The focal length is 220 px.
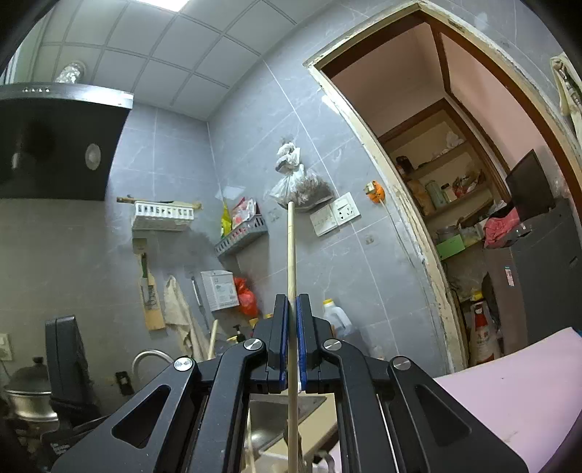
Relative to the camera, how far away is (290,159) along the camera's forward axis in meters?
0.751

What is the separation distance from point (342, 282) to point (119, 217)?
87.1 cm

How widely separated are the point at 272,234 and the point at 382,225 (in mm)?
445

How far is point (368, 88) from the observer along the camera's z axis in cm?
150.6

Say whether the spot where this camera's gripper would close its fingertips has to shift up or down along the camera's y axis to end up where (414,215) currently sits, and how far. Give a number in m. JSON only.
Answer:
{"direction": "up", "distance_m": 0.119}

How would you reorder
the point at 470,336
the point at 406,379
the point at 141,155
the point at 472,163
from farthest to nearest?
the point at 472,163, the point at 470,336, the point at 141,155, the point at 406,379

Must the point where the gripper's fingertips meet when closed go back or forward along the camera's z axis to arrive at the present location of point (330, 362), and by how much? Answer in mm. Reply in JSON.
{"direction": "back", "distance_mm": 49}

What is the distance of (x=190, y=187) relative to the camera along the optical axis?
3.366 ft

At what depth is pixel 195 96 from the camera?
1.097m

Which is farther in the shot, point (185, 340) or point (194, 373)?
point (185, 340)

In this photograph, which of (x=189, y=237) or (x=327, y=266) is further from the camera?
(x=189, y=237)

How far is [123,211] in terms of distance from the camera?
0.709 m

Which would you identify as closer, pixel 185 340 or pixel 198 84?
pixel 185 340

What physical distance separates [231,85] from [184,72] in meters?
0.326

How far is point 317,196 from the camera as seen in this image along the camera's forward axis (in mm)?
727

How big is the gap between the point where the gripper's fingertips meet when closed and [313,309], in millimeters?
696

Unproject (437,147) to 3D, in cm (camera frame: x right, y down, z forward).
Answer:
(131.9, -85.0, 153.5)

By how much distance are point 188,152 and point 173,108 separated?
390 mm

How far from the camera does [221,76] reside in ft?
3.407

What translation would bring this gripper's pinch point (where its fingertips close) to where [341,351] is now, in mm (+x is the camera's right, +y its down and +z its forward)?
(20, 7, -48)

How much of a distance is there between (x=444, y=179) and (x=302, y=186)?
1569 millimetres

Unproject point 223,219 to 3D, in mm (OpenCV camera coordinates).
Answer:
(-289, -105, 963)

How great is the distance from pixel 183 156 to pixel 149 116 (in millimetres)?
374

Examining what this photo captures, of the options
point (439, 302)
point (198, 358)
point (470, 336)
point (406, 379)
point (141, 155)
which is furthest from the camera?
point (470, 336)

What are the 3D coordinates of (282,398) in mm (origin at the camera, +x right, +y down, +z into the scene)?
(-19, 472, 561)

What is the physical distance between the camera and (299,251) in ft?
2.728

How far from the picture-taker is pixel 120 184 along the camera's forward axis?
2.395ft
